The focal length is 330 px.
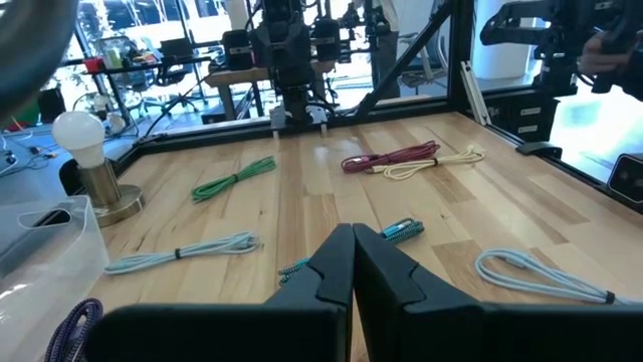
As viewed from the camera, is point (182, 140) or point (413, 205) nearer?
point (413, 205)

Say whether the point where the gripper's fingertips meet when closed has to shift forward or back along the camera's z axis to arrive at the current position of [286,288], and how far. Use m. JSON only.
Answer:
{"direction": "back", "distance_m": 0.045}

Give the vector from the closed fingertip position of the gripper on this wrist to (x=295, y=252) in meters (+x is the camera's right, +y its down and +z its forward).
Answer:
(-0.041, 0.057, 0.251)

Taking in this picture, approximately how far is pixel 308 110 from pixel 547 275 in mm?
567

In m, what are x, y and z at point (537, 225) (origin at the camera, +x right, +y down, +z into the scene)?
(0.233, 0.045, 0.352)

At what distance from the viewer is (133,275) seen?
0.357m

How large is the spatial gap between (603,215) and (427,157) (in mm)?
240

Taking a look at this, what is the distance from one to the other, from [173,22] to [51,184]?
2.155 metres

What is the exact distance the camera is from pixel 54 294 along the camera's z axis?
0.296m

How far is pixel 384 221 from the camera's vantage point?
39.1 centimetres

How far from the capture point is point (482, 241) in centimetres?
33.9

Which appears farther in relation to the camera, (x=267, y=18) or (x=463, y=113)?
(x=463, y=113)

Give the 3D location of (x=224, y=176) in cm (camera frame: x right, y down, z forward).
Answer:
(-17.3, -1.3, 56.6)

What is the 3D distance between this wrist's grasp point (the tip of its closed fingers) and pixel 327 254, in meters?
0.031

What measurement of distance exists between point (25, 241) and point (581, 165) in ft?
2.433

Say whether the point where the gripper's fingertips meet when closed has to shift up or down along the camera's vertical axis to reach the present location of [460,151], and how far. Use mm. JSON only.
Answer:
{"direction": "up", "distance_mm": 74}

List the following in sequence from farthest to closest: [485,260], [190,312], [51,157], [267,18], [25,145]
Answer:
[25,145]
[51,157]
[267,18]
[485,260]
[190,312]

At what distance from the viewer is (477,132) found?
61.2 cm

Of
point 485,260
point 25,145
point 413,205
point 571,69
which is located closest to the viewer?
point 485,260

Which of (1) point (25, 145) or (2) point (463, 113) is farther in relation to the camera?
(1) point (25, 145)

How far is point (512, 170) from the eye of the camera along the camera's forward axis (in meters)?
0.465

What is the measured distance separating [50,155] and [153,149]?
396.1 cm

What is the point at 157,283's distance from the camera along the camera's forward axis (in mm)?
341

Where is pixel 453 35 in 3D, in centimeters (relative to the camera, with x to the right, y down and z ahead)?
(27.1, -30.9, 67.3)

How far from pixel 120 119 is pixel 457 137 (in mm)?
4360

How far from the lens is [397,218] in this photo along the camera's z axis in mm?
395

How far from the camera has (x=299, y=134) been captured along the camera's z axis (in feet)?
2.370
